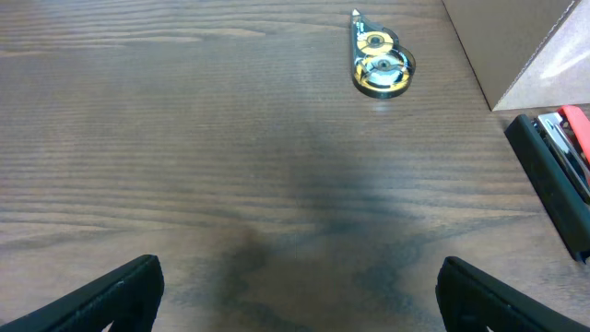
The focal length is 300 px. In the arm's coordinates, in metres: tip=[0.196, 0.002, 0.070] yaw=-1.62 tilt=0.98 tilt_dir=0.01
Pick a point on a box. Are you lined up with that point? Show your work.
Box: pixel (523, 36)
Where the gripper would land, going straight down: (307, 299)
Offset right in the image ~ 0.136 m
Offset up in the image ~ 0.143 m
Image right, in the arm's axes = (cos(yaw), sin(yaw)) = (cos(-1.62), sin(-1.62)) = (-0.049, -0.999)
Image up, in the arm's axes = (-sin(yaw), cos(yaw)) = (0.999, -0.049)
Move = offset right * image right + offset up * image up = 0.136 * (-0.049, -0.999) + 0.143 * (0.999, -0.049) = (0.136, -0.143) m
New position = tip + move = (0.196, 0.002) + (0.136, -0.143) = (0.332, -0.141) m
Length of the move = sqrt(0.136**2 + (-0.143)**2) = 0.197 m
Lined up (within 0.02 m)? 0.197 >= 0.02, so no
